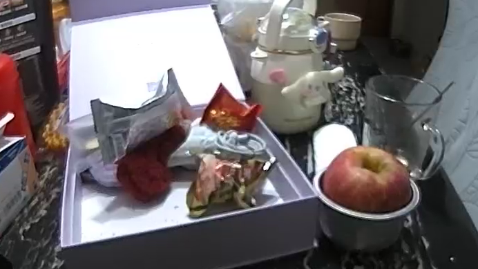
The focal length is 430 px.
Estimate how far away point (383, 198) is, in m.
0.345
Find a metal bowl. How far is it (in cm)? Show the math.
Pixel: (349, 229)
Edge pixels: (320, 210), (405, 217)
Apparent span = sqrt((405 - 320)^2 + (217 - 210)^2) = 85 px
Real span: about 7.4 cm
Depth = focal length * real span / apparent span = 430 * 7.4 / 85 = 37.4 cm
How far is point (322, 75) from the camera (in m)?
0.527
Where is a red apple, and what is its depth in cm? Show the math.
Pixel: (364, 179)
Edge pixels: (323, 174), (410, 185)
Apparent span = sqrt((410 - 323)^2 + (185 - 174)^2) = 88 px
Real span: about 7.7 cm
Depth = focal length * real span / apparent span = 430 * 7.7 / 88 = 37.6 cm
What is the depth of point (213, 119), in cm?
47.3
